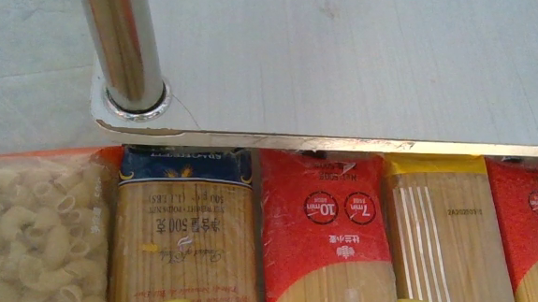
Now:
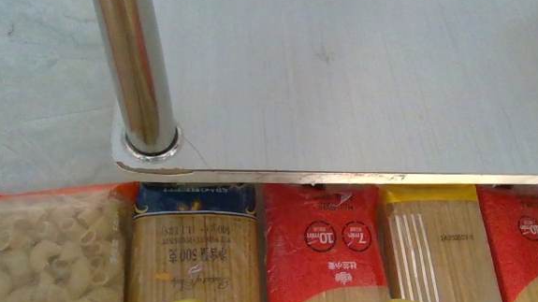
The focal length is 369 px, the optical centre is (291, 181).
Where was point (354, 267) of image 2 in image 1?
[356, 241]
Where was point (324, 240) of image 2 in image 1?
[325, 212]
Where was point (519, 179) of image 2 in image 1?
[534, 150]
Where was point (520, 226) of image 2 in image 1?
[530, 202]
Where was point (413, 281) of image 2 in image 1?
[417, 257]
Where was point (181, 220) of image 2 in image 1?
[171, 187]
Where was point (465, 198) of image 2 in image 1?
[474, 171]
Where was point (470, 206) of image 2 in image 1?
[479, 179]
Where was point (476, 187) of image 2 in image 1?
[485, 160]
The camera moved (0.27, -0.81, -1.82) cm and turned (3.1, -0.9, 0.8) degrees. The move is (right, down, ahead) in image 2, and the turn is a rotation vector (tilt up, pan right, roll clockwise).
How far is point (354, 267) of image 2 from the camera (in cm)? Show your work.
Same point in image 1: (356, 241)
Lens distortion: small
With the camera's turn undone = (356, 241) rotated by (-3.1, 0.9, -0.8) degrees = (364, 261)
Parallax in x = 364 − 354 = 10 px
Pixels from centre = 364 − 291 = 73 px
Depth = (focal length × move right − pixels from centre × move ahead) ÷ parallax = (369 × 0.27 − 73 × (-1.82)) ÷ 10 = (99.63 − (-132.86)) ÷ 10 = 232.49 ÷ 10 = 23.2 cm
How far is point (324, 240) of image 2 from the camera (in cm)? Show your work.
Same point in image 1: (325, 212)
Lens distortion: small
With the camera's turn undone = (325, 212) rotated by (-3.1, 0.9, -0.8) degrees = (332, 232)
Parallax in x = 332 − 324 = 8 px, too small to triangulate
Depth by eye ≈ 23.8 cm
